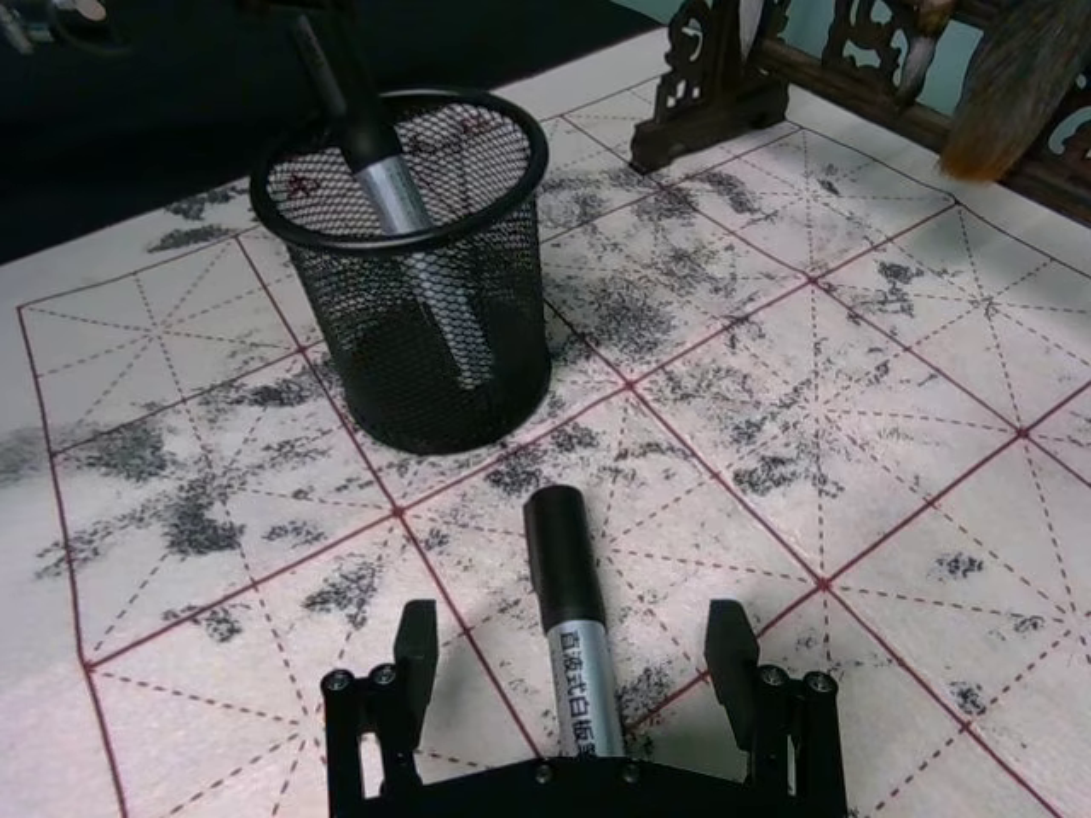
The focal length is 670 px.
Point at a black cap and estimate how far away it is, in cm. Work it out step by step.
Position in the image: (554, 515)
Edge pixels: (530, 563), (590, 552)
Size in the image = √((590 - 530)² + (563 - 552)²) = 61 px
True size ≈ 1.9 cm
Distance = focal length · true size / size in the image = 670 · 1.9 / 61 = 20.9 cm
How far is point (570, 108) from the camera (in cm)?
40.8
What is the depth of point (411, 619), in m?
0.15
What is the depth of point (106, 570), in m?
0.22
